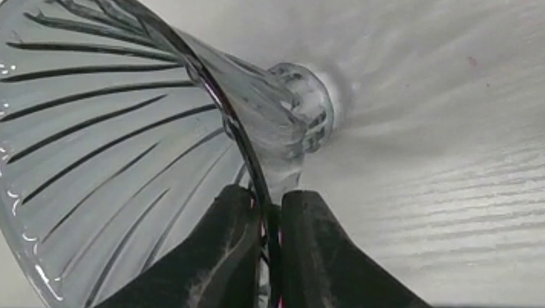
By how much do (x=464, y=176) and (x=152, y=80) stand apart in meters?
0.10

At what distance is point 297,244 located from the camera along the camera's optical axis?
10.5cm

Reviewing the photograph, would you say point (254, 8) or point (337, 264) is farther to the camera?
point (254, 8)

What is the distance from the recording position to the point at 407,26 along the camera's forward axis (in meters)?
0.20

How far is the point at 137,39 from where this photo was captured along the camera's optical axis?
0.552 feet

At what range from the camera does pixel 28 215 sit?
19.8cm

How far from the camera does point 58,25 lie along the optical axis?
0.17m

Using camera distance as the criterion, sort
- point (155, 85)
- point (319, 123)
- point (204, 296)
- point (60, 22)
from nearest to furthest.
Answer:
point (204, 296) → point (60, 22) → point (155, 85) → point (319, 123)

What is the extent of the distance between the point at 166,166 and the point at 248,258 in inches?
3.82

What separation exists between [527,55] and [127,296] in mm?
140

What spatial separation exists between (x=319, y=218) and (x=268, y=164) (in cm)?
4.4

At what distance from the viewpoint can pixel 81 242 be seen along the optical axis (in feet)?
0.66

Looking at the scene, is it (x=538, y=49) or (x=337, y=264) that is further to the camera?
(x=538, y=49)

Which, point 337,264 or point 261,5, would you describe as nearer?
point 337,264

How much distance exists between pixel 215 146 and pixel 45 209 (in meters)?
0.05

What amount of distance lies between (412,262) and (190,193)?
7.8 centimetres

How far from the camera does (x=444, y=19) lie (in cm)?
19.3

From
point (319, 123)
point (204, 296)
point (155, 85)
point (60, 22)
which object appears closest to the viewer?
point (204, 296)

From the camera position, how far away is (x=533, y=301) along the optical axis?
0.20 m

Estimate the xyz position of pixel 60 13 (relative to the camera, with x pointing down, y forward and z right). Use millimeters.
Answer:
(-35, 164, -53)

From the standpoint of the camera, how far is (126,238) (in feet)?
0.67

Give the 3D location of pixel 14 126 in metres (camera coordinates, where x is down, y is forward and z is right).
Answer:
(-0.008, 0.191, -0.074)

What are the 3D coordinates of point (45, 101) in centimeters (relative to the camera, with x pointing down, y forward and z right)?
(-1.5, 19.0, -6.5)
